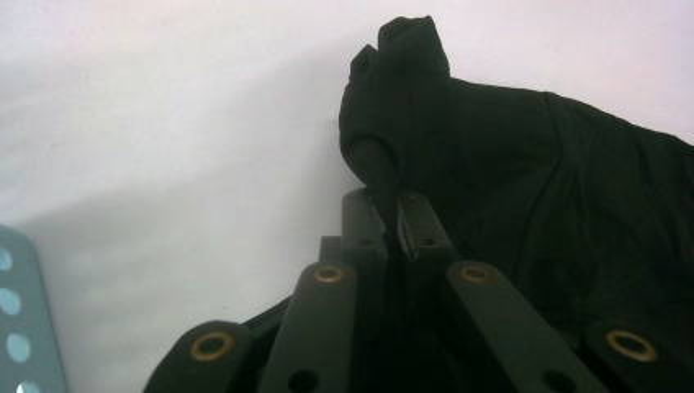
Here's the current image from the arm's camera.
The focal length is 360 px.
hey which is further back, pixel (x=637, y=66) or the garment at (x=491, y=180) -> pixel (x=637, y=66)
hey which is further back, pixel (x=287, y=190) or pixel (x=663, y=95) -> pixel (x=663, y=95)
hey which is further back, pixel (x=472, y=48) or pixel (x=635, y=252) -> pixel (x=472, y=48)
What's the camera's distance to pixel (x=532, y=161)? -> ~182 millimetres
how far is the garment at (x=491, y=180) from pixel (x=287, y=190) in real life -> ~100 millimetres
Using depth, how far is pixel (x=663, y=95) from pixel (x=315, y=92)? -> ~222 millimetres
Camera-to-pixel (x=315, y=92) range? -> ~183 millimetres
